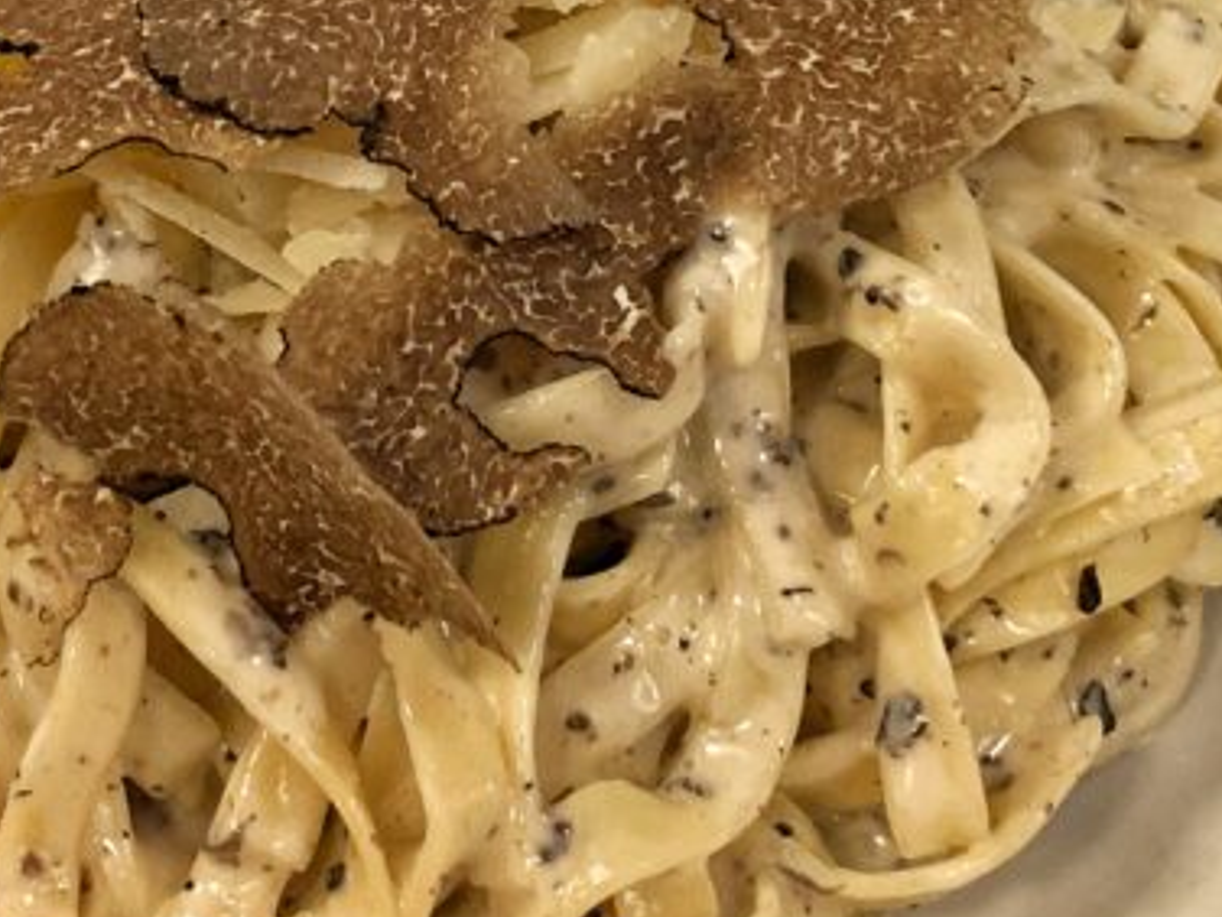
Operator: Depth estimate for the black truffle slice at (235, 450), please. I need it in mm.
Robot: Approximately 259 mm.
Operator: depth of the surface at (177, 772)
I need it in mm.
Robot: Somewhere near 274 mm.
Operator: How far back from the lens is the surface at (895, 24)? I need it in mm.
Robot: Depth: 280 mm.
